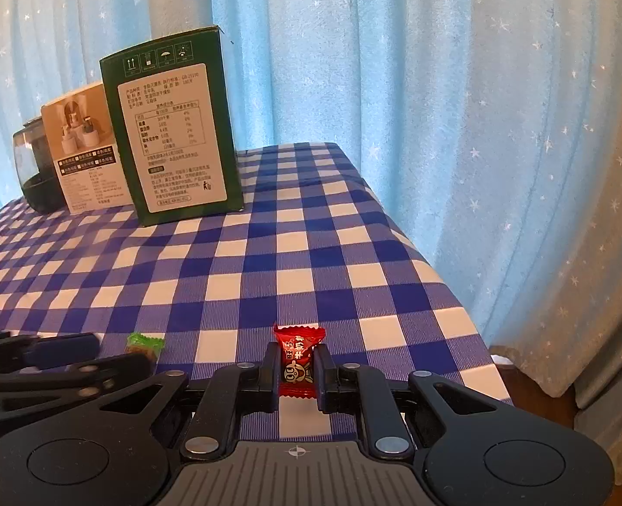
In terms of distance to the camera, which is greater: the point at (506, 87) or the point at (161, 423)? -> The point at (506, 87)
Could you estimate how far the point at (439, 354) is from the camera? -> 19.3 cm
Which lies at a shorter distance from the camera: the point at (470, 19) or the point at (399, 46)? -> The point at (470, 19)
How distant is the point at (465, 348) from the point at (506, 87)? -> 52.3 cm
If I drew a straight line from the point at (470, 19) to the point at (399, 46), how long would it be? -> 15.4 cm
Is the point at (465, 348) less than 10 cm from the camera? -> Nope
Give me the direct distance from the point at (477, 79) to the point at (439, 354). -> 53.0 cm
